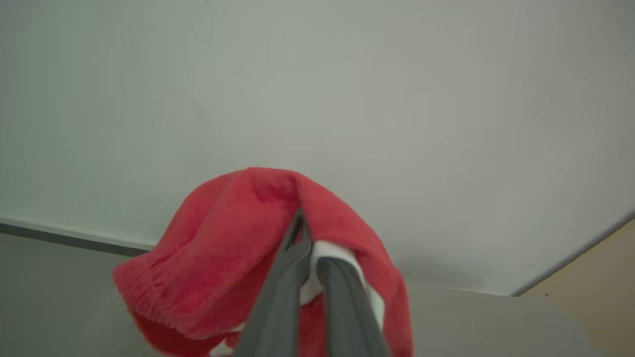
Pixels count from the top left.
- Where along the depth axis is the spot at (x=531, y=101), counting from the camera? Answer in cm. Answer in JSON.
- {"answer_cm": 40.1}
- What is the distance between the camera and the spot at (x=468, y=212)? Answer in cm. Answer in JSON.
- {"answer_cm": 54.4}
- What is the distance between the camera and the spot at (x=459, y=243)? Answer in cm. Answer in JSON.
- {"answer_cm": 60.6}
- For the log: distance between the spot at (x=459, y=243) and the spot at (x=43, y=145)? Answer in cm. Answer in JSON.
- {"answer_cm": 87.2}
